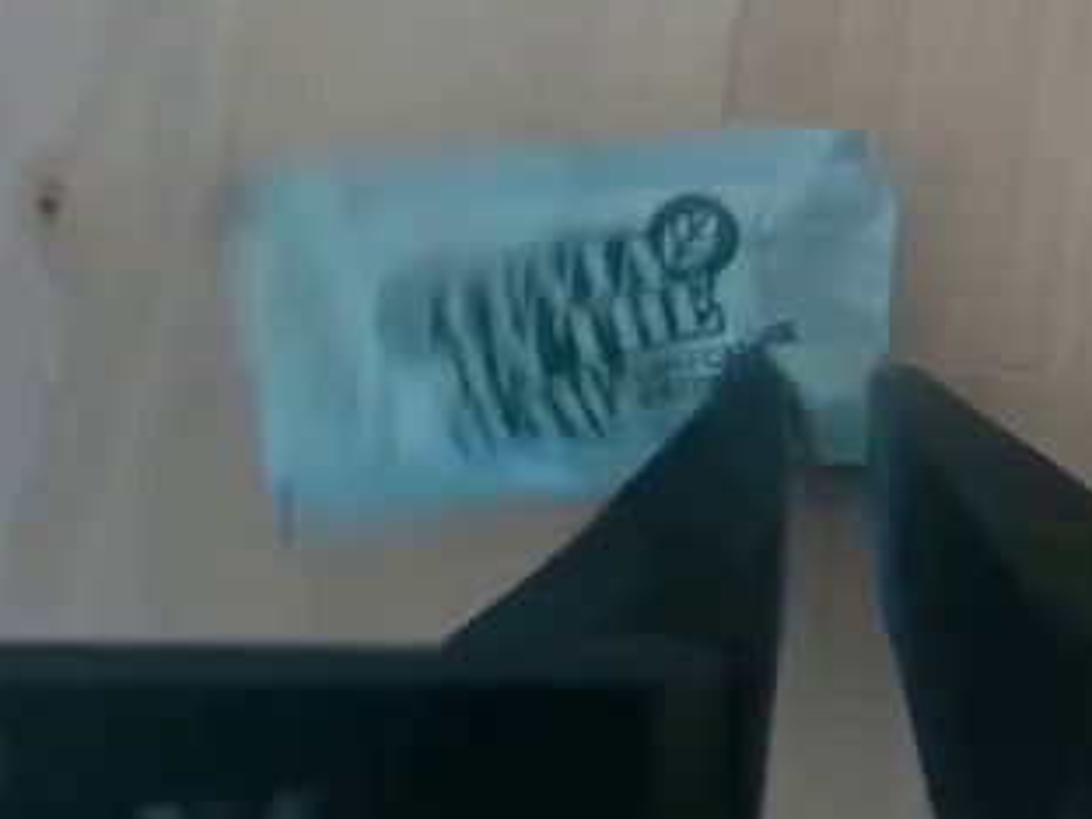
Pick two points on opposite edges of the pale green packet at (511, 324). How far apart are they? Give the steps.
Physical size ≈ 5.2 cm
Opposite edges: (247, 351), (891, 287)
Apparent size = √((891 − 247)² + (351 − 287)²) = 647 px
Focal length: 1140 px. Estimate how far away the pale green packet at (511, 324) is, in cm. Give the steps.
Distance = focal length × physical size ÷ apparent size = 1140 × 5.2 ÷ 647 = 9.2 cm
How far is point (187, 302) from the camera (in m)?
0.09
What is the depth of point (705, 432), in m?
0.09
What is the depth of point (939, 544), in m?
0.08
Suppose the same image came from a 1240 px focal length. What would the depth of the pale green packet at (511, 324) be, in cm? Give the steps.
Distance = focal length × physical size ÷ apparent size = 1240 × 5.2 ÷ 647 = 10.0 cm
